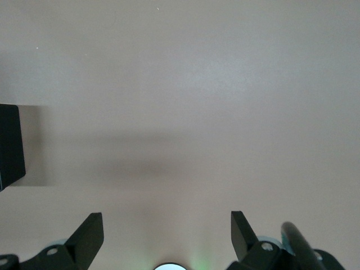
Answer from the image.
Could you tell me how far apart the box at <10, 146> and the surface at <101, 66> really are? A rough figure will do. Tell me briefly. -> As the crow flies, the box at <10, 146> to the surface at <101, 66> is 0.34 m.
the depth at the surface at <294, 200>? A rough figure will do. Tell me briefly. -> The surface at <294, 200> lies at roughly 0.68 m from the camera.
Distance of the surface at <221, 65> from the lens? A rough figure will do. Tell me briefly. -> From where the picture was taken, the surface at <221, 65> is about 0.62 m away.
The box at <10, 146> is less than 0.24 m from camera, true? -> no
